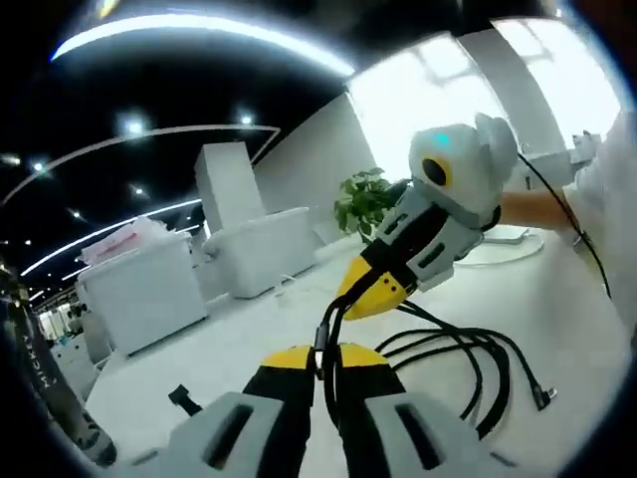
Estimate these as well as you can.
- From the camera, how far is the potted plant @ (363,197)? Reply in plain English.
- The camera is separated from the potted plant @ (363,197) by 2.8 ft.
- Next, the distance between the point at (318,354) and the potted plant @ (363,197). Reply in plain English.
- Going straight from the point at (318,354) to the potted plant @ (363,197) covers 2.7 ft.
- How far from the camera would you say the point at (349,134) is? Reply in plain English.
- Along the camera's viewing axis, the point at (349,134) is 8.7 ft out.
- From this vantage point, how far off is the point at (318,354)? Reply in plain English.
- Measured from the camera, the point at (318,354) is 0.3 ft away.
